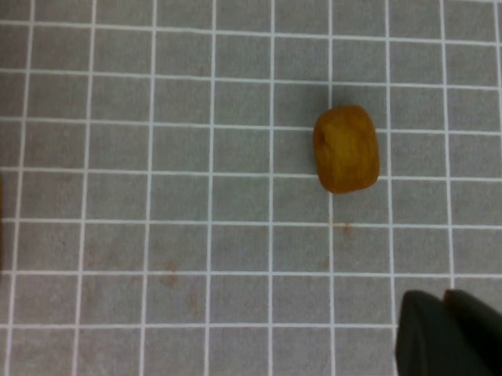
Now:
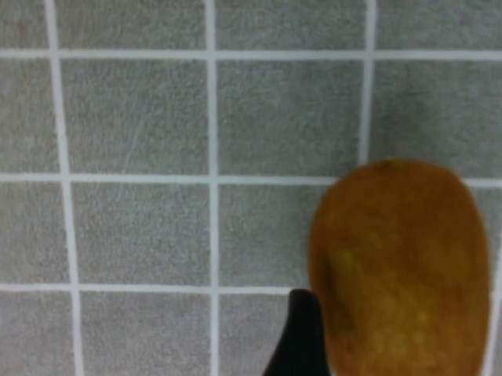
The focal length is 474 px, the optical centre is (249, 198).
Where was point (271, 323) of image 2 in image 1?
[283, 223]
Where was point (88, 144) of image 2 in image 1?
[202, 141]
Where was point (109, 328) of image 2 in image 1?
[207, 228]
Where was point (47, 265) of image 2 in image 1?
[180, 195]
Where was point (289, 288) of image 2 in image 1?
[289, 209]
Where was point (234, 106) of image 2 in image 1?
[262, 125]
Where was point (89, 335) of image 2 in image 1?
[196, 232]
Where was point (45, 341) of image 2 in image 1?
[175, 236]
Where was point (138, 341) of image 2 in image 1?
[220, 234]
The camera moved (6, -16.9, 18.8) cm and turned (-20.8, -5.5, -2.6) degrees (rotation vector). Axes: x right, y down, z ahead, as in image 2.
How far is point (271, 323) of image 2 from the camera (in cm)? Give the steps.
In image 1: (283, 223)
Lens distortion: small
With the camera's turn undone = (283, 223) rotated by (20.8, 5.5, 2.6) degrees = (335, 48)
Parallax in y = 48 - 323 = -275 px
Pixels from centre = 48 - 198 = -150 px
Depth = (focal length * move down - pixels from centre * move ahead) / parallax = (474 * (-16.9) - (-150) * 18.8) / (-275) = (-8010.6 - (-2820)) / (-275) = -5190.6 / (-275) = 18.9 cm
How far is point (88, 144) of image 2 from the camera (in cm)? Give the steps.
In image 1: (202, 141)
Lens distortion: small
With the camera's turn undone = (202, 141) rotated by (20.8, 5.5, 2.6) degrees = (252, -51)
Parallax in y = -51 - 144 = -195 px
Pixels from centre = -51 - 198 = -249 px
Depth = (focal length * move down - pixels from centre * move ahead) / parallax = (474 * (-16.9) - (-249) * 18.8) / (-195) = (-8010.6 - (-4681.2)) / (-195) = -3329.4 / (-195) = 17.1 cm
